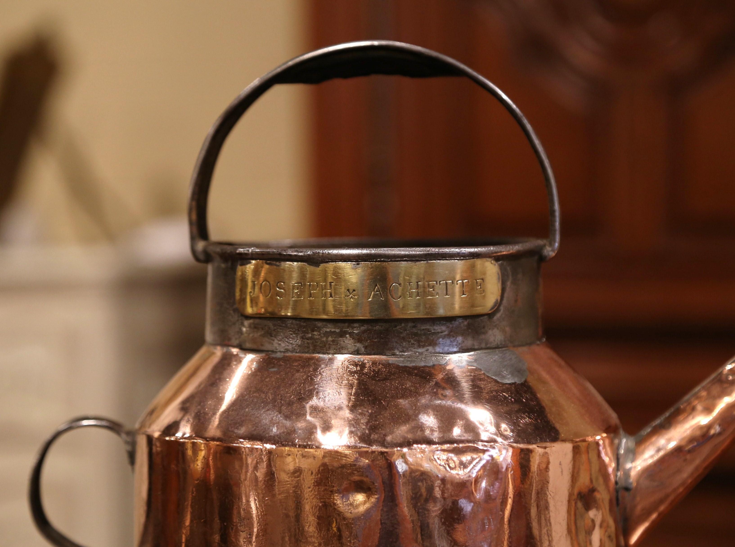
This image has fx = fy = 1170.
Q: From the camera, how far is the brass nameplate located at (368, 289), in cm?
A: 40.2 cm
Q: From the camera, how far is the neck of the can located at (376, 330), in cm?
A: 40.5 cm
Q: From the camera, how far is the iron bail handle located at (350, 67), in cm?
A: 46.3 cm
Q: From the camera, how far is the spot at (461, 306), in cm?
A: 40.8 cm
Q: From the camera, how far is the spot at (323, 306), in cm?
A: 40.6 cm
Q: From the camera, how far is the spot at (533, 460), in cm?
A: 39.6 cm
